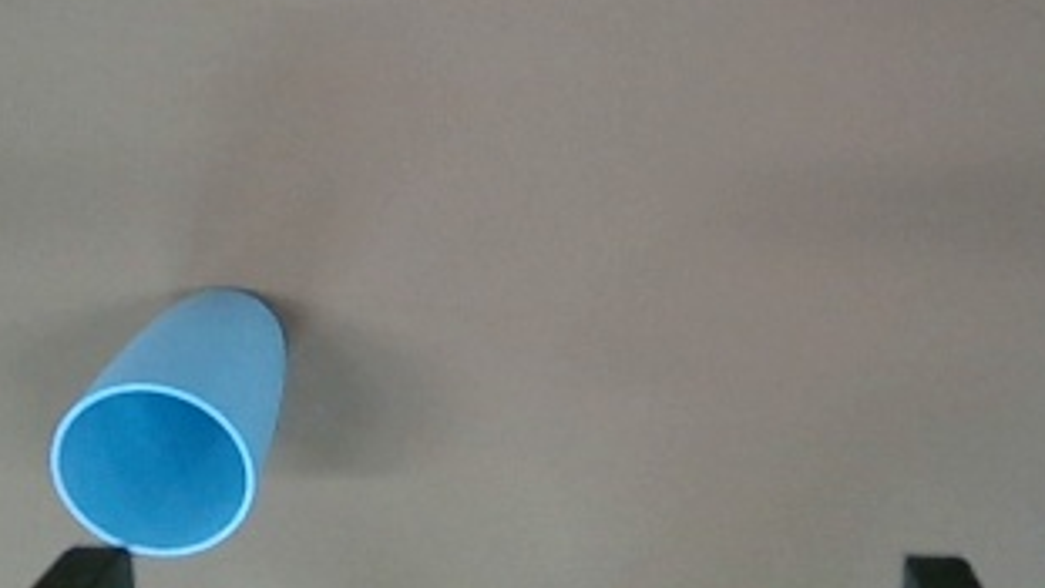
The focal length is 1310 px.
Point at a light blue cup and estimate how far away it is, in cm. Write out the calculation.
Position in the image: (162, 445)
Edge pixels: (89, 529), (283, 334)
Size in the image = sqrt((283 - 89)^2 + (529 - 334)^2) = 275 px
Physical size: about 11.1 cm
Distance from the camera = focal length * physical size / size in the image = 1310 * 11.1 / 275 = 52.9 cm
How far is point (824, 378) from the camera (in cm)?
60.4
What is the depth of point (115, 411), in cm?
53.9
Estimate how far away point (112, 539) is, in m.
0.508
